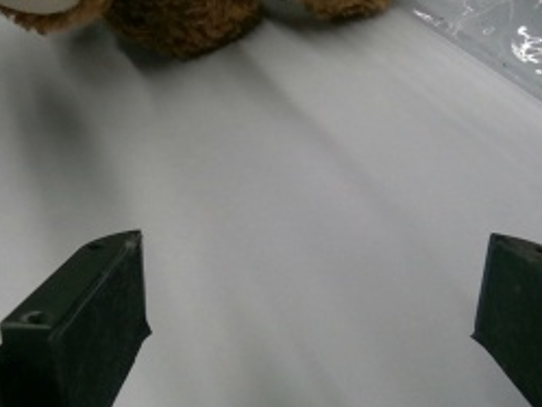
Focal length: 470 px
From the surface at (x=499, y=146) to the surface at (x=318, y=349) it is 4.7 in.
From the camera, the surface at (x=499, y=146) is more distant than the surface at (x=379, y=334) by 1.8 in.
The surface at (x=279, y=83) is more remote from the camera than the surface at (x=334, y=268) by 3.2 in.
The distance separating the surface at (x=334, y=268) and the surface at (x=144, y=11) is roughly 7.4 in.
Along the camera's viewing axis, the surface at (x=144, y=11) is 10.7 in out.
Along the camera's viewing axis, the surface at (x=318, y=349) is 6.2 in out.
